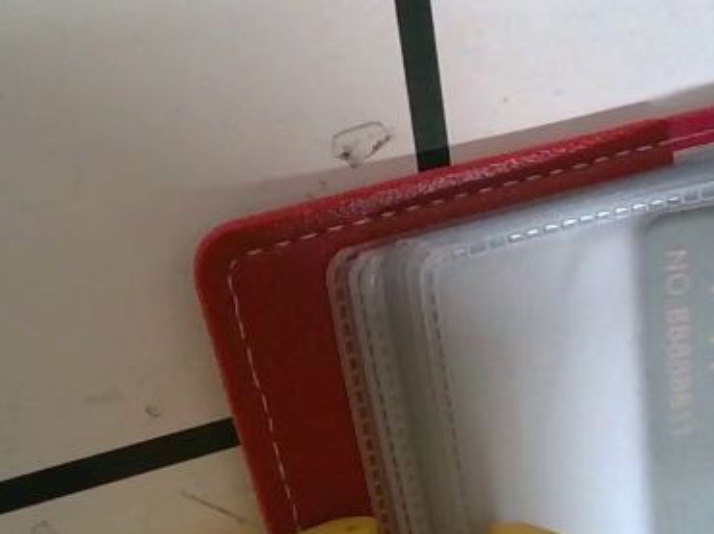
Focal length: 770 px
Tell me how far into the scene the surface at column 485, row 18 sits, measured from the camera. [centimeters]

Looking through the camera, the surface at column 485, row 18 is about 8.3 cm away.

In this picture, how far from the camera is the surface at column 288, row 411? [centimeters]

The surface at column 288, row 411 lies at roughly 8.6 cm from the camera.

How much distance lies between the surface at column 371, row 288 and the surface at column 346, row 91, point to point? [centimeters]

The vector from the surface at column 371, row 288 to the surface at column 346, row 91 has a length of 2.1 cm.

What's the 3D distance the surface at column 660, row 320 to the surface at column 485, row 18? [centimeters]

Measured in 3D, the distance from the surface at column 660, row 320 to the surface at column 485, row 18 is 4.0 cm.

How much distance separates the camera from the surface at column 371, row 288? [centimeters]

The surface at column 371, row 288 sits 8.2 cm from the camera.

Estimate how far from the lens the surface at column 109, row 326 is. [centimeters]

The distance between the lens and the surface at column 109, row 326 is 8.3 cm.

Compute the depth of the surface at column 498, row 394 in camera coordinates. [centimeters]

The distance between the lens and the surface at column 498, row 394 is 8.6 cm.

